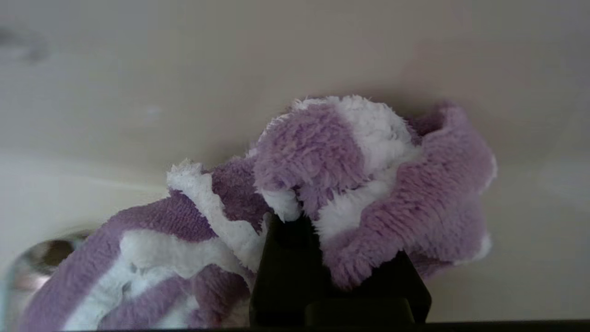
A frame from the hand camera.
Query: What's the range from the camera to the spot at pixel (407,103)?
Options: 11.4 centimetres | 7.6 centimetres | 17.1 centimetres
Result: 11.4 centimetres
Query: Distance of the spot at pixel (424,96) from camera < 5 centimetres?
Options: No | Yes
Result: No
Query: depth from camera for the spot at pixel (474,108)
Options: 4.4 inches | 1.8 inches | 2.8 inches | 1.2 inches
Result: 4.4 inches
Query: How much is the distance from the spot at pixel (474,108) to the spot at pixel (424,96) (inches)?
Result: 0.8 inches
